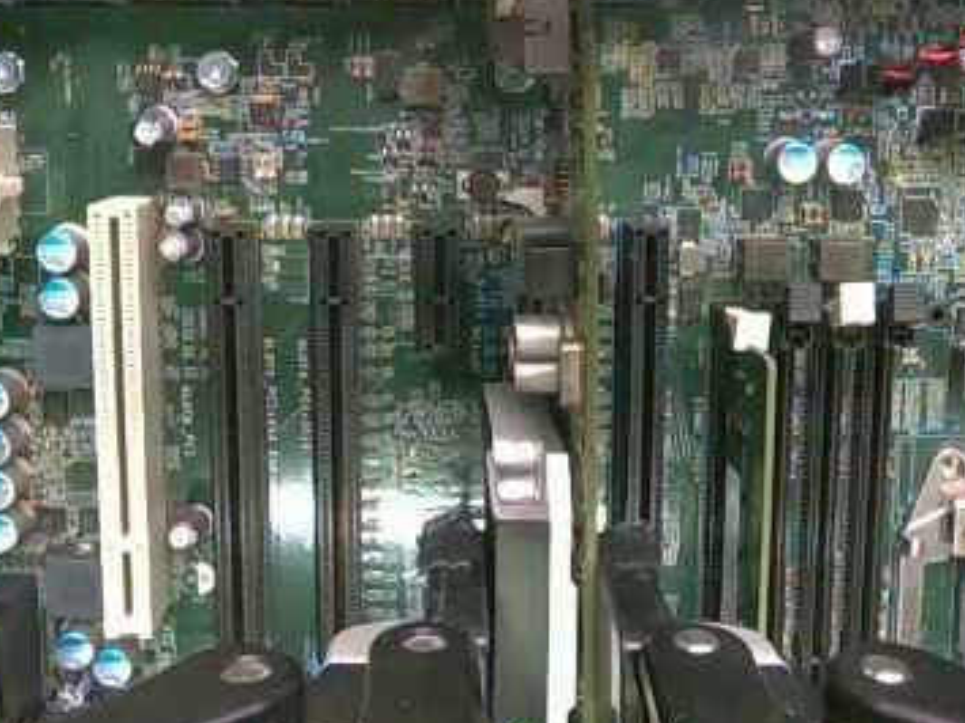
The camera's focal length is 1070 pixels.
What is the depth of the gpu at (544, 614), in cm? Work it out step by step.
True size ≈ 1.1 cm
Edge pixels: (491, 616), (578, 614)
Size in the image = √((578 − 491)² + (616 − 614)²) = 87 px
Distance = focal length × true size ÷ size in the image = 1070 × 1.1 ÷ 87 = 13.5 cm
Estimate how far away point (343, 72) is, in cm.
21.1
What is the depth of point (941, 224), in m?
0.219
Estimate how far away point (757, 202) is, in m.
0.217
